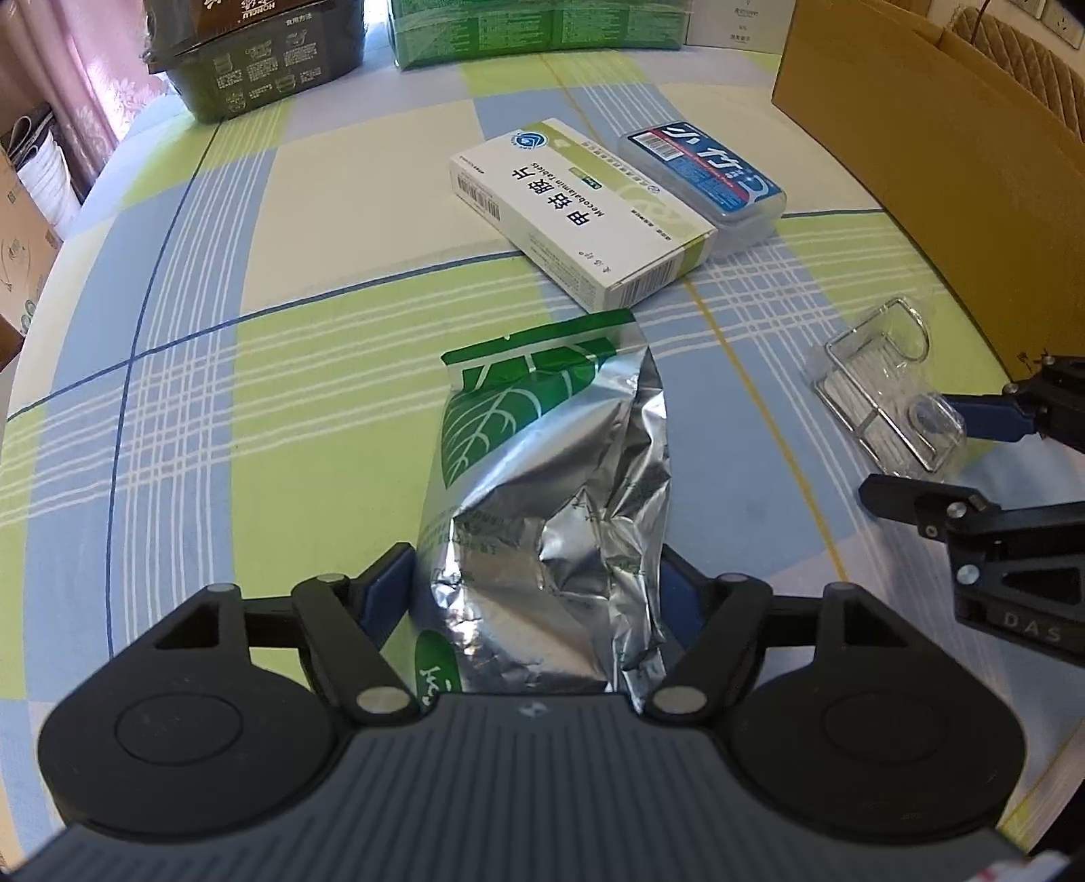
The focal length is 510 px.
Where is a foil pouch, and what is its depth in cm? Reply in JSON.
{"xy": [540, 543], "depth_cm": 12.8}
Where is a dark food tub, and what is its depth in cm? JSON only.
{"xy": [231, 56], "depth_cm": 26.2}
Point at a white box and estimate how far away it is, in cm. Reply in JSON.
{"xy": [604, 231], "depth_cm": 20.5}
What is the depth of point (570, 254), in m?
0.199
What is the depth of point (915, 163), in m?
0.218
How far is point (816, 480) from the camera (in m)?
0.178
